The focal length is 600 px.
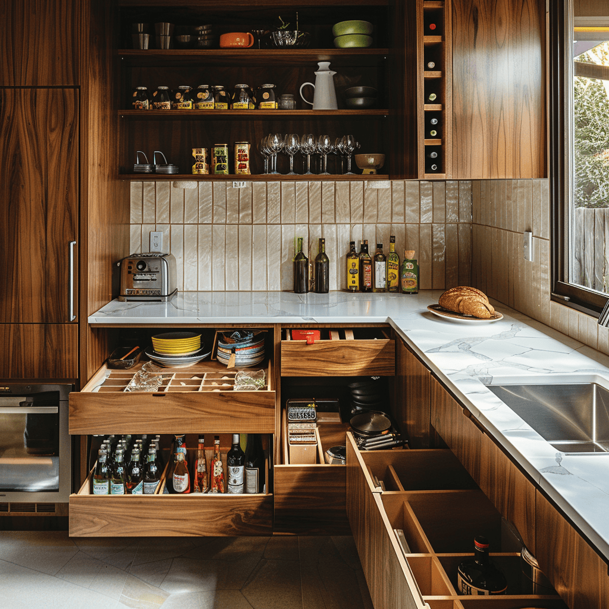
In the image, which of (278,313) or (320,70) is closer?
(278,313)

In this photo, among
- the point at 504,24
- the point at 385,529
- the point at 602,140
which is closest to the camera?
the point at 385,529

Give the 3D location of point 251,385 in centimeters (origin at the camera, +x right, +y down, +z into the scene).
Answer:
(-20, 31, 233)

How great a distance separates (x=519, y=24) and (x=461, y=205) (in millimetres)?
1023

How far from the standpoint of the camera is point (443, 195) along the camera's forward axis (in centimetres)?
317

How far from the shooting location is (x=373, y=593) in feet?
5.06

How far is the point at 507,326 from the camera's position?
229 cm

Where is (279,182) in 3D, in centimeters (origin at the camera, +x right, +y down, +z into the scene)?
(-13, -63, 314)

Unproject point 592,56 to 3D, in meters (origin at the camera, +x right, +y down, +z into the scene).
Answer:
(0.97, -0.83, 2.02)

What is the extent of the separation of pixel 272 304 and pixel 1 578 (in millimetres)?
1472

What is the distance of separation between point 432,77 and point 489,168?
426 millimetres

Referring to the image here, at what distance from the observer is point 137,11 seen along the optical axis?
2.88m

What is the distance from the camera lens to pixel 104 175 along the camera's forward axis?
2.60 metres

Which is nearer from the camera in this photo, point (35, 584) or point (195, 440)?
point (35, 584)

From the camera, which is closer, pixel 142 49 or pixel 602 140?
pixel 602 140

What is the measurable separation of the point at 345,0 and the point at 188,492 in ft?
7.38

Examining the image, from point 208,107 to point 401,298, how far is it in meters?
1.30

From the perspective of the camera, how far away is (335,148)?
9.50 ft

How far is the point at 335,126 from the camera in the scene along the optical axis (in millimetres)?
3068

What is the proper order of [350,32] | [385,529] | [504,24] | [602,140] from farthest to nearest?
[350,32], [504,24], [602,140], [385,529]

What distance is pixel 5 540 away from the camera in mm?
2438

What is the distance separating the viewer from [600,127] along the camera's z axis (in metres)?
1.99

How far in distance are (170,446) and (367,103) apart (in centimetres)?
188
